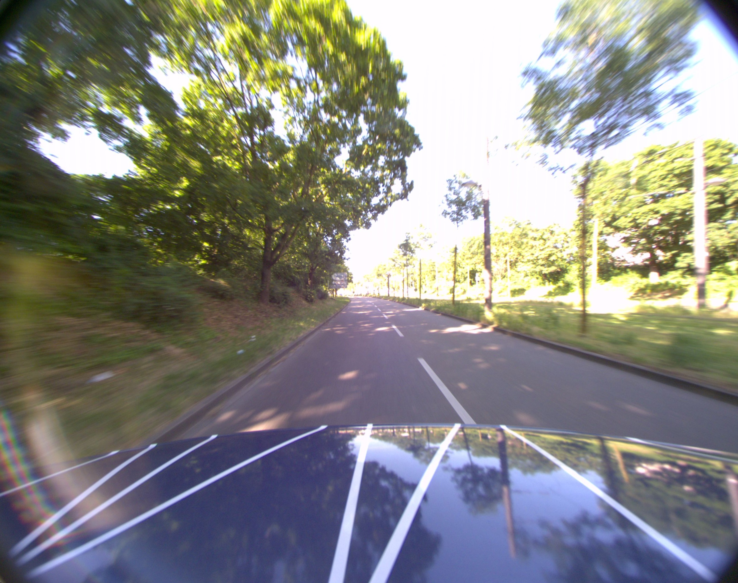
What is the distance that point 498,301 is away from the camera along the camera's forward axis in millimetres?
26247

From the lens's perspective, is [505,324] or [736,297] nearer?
[505,324]

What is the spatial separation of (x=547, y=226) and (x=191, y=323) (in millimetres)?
42759

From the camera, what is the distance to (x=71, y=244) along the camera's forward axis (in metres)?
5.51

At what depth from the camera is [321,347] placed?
808 centimetres

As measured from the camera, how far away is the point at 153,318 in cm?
505

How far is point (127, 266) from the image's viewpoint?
19.5ft

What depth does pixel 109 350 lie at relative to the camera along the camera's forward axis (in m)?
4.21

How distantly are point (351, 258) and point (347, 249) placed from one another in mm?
1384

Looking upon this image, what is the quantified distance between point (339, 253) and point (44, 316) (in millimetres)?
21125

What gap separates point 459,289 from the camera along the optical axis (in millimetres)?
66526

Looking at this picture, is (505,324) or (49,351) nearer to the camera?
(49,351)

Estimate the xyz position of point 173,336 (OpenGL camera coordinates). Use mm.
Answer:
(-4213, -892, -5544)

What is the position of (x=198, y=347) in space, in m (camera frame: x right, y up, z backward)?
(-3.74, -1.15, -5.62)

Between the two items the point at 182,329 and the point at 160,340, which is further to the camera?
the point at 182,329

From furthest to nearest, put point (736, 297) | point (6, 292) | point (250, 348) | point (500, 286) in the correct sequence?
point (500, 286)
point (736, 297)
point (250, 348)
point (6, 292)

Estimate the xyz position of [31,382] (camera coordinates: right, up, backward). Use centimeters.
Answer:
(-407, -106, -311)

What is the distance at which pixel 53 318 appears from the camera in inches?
164

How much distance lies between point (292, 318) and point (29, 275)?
26.6 feet

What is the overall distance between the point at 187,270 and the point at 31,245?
448 centimetres

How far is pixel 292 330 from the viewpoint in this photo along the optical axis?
9.66 m

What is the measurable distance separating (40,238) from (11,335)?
2.71 metres

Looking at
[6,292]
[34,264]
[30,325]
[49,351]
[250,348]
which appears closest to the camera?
[49,351]
